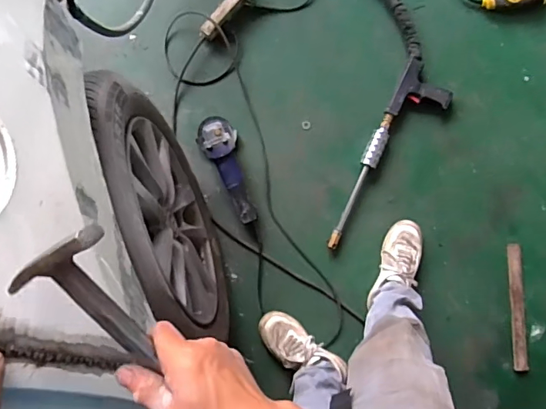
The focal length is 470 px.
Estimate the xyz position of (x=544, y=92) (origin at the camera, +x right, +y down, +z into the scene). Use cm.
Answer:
(82.0, -33.9, 136.8)

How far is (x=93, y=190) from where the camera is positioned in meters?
0.551

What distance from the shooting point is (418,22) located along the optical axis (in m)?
1.357

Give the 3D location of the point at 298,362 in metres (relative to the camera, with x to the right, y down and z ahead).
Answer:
(0.065, 0.401, 1.186)

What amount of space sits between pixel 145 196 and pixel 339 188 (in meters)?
0.594

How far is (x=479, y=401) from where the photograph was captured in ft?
4.035

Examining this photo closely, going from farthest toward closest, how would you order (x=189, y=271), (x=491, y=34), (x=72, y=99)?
(x=491, y=34)
(x=189, y=271)
(x=72, y=99)

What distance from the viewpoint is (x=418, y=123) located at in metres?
1.292

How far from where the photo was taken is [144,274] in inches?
27.67

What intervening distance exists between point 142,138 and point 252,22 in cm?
55.9

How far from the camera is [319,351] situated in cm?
119.3

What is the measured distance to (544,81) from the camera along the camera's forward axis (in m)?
1.370

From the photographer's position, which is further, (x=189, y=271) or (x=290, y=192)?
(x=290, y=192)

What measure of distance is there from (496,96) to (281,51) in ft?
2.048

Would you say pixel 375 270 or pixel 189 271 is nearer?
pixel 189 271

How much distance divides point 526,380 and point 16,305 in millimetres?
1256

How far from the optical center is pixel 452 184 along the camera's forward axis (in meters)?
1.284

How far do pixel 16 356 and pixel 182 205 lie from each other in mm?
683

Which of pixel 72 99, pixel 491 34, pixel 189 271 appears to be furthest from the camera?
pixel 491 34

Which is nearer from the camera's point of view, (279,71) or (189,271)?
(189,271)

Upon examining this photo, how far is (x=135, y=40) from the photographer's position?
4.410 feet

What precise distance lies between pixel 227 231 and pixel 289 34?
22.56 inches

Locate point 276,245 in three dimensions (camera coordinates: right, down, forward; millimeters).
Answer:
(9, 113, 1284)
